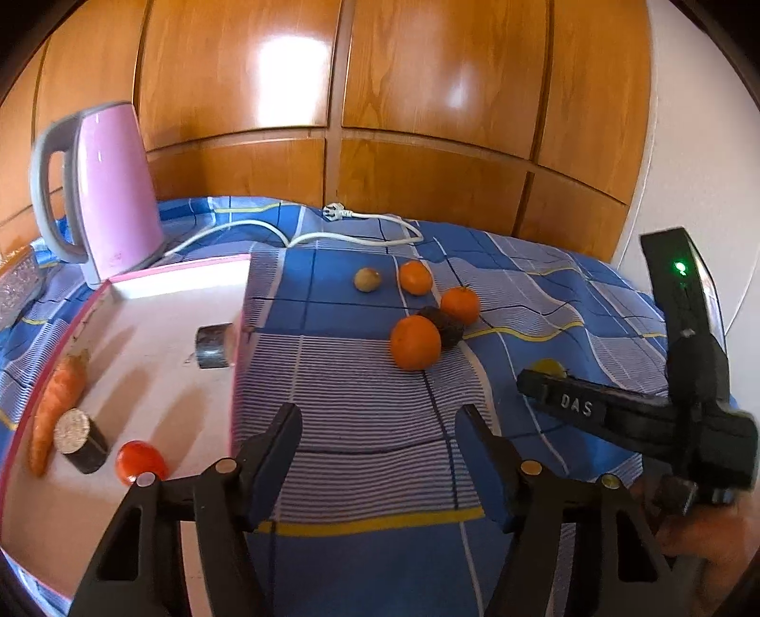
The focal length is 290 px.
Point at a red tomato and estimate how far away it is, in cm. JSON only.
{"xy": [141, 462], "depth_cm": 9.8}
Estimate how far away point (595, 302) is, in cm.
36.0
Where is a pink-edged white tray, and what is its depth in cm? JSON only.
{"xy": [143, 342], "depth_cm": 19.0}
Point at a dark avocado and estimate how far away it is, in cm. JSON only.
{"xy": [442, 325], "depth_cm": 22.9}
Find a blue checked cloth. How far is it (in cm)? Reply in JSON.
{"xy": [361, 408], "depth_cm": 18.0}
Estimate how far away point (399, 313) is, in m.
0.276
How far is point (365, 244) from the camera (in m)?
0.331
